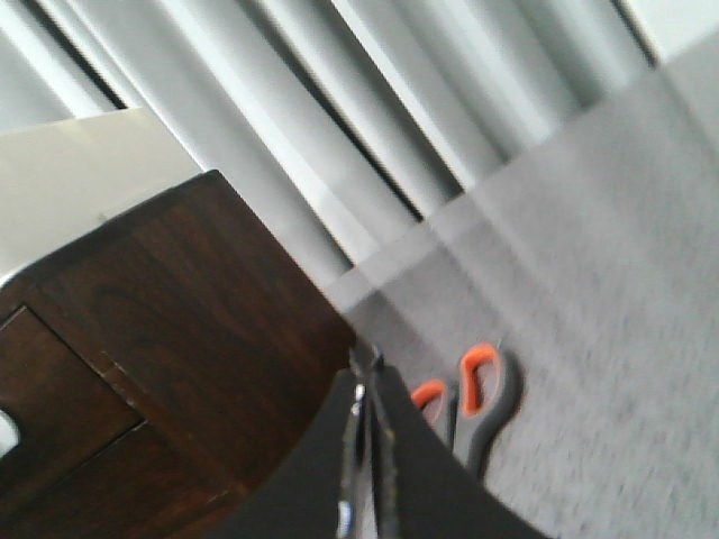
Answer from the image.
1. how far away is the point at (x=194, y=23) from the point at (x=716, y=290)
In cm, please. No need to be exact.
61 centimeters
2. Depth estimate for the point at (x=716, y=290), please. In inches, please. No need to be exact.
10 inches
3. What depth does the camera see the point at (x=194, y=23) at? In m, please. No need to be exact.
0.66 meters
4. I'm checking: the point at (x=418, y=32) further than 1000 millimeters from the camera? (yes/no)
no
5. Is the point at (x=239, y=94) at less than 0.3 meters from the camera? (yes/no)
no
